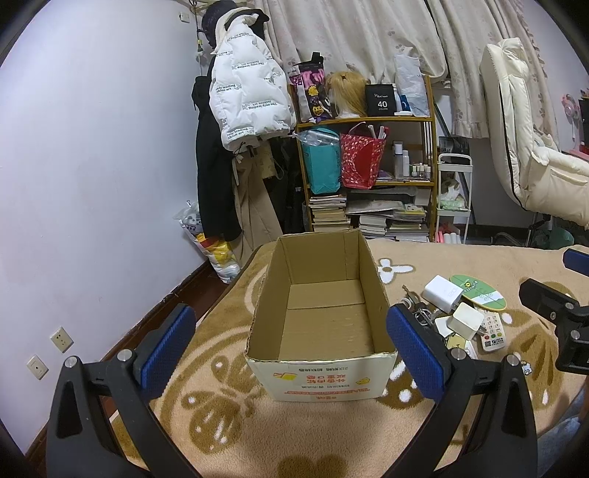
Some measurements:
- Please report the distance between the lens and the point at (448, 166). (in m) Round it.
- approx. 0.86 meters
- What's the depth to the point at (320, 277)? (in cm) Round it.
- approx. 43 centimeters
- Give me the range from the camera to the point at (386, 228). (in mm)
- approx. 1174 millimeters
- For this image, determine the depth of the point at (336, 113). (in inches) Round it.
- approx. 40 inches
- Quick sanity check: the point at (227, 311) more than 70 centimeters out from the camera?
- no
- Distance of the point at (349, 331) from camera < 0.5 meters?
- yes
